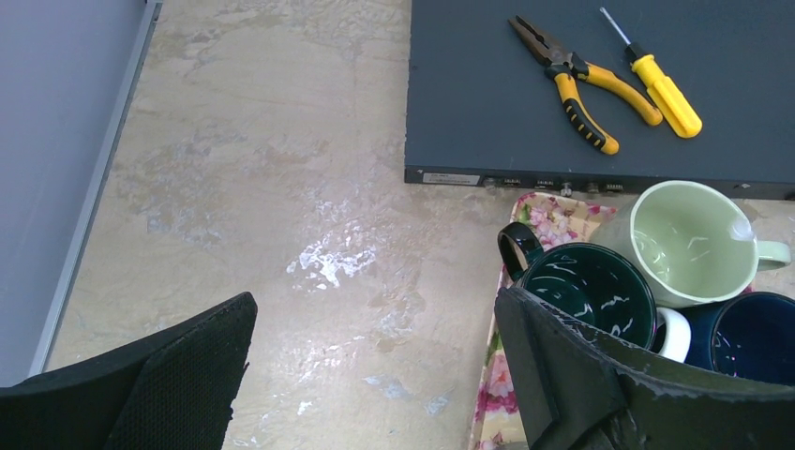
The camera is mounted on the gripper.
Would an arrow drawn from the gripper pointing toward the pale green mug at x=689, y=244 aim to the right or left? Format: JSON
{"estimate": "right"}
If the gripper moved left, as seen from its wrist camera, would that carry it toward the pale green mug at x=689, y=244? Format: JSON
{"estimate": "no"}
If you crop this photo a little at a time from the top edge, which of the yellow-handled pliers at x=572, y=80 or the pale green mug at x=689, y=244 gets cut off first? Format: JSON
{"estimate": "the yellow-handled pliers"}
